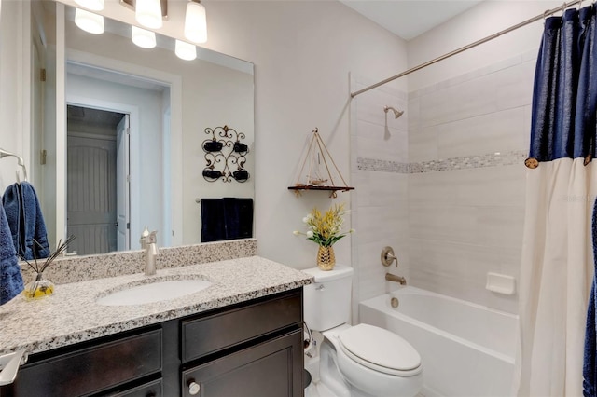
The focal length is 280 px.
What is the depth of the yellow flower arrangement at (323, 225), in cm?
176.2
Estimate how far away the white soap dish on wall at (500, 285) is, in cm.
195.2
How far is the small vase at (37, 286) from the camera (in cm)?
95.1
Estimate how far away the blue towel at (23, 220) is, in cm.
101.0
